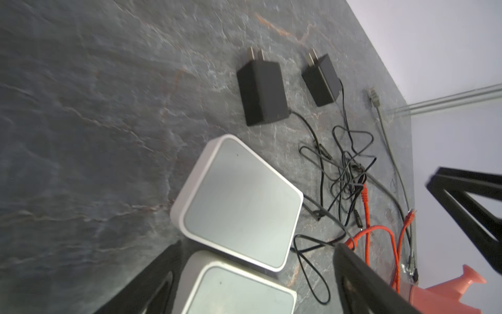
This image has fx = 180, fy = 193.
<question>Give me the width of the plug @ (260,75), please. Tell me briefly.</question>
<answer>Around 4.0 cm, I'd say.</answer>
